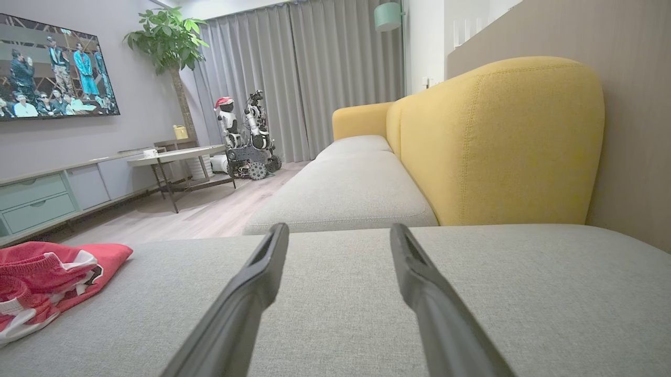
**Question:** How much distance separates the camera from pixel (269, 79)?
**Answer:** 143.3 inches

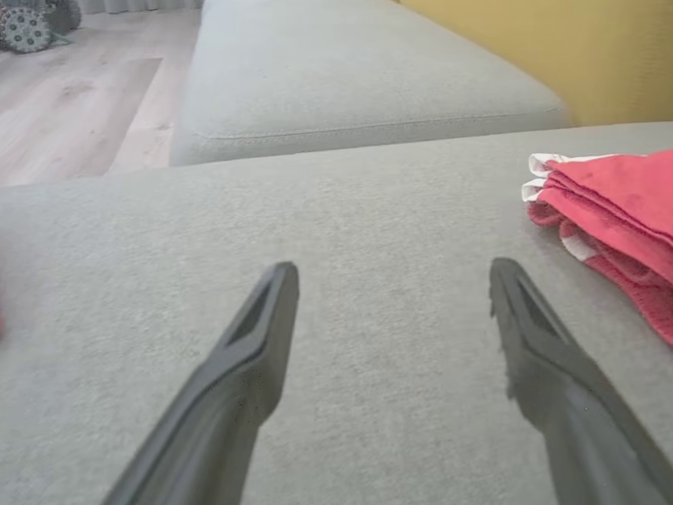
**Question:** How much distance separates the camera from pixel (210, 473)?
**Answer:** 2.6 inches

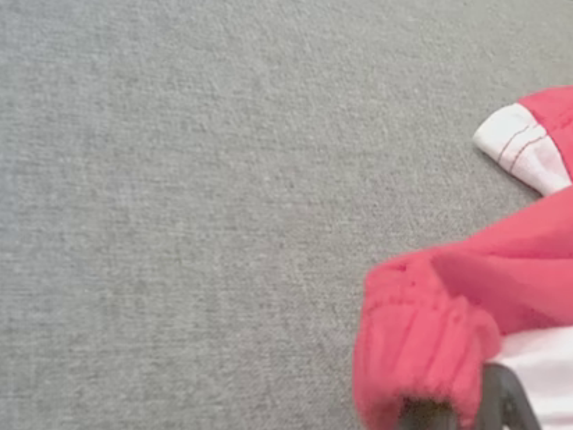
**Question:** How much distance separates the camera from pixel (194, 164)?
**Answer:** 7.9 inches

